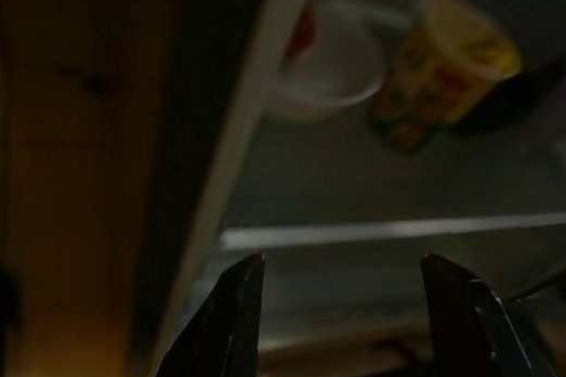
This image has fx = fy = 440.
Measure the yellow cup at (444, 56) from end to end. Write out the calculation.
Actual size: about 12.2 cm
Endpoints: (371, 115), (491, 19)
Size in the image = sqrt((491 - 371)^2 + (115 - 19)^2) = 154 px
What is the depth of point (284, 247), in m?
0.306
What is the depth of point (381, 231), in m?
0.339
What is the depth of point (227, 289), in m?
0.089
